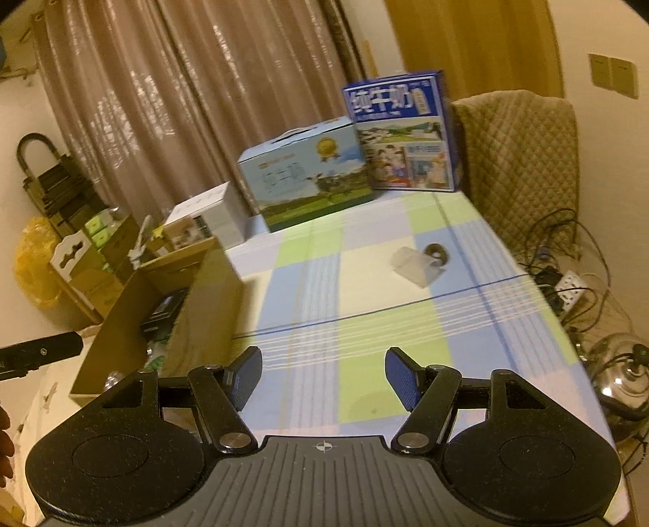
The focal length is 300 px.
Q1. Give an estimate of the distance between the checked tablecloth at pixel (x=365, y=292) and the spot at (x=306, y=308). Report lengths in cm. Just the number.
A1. 10.4

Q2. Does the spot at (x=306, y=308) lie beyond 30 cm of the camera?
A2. yes

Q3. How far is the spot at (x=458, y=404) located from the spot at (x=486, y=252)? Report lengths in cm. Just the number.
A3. 47.1

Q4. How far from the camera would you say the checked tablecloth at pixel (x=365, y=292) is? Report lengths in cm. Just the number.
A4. 50.1

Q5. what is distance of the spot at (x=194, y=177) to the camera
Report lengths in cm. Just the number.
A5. 162.1

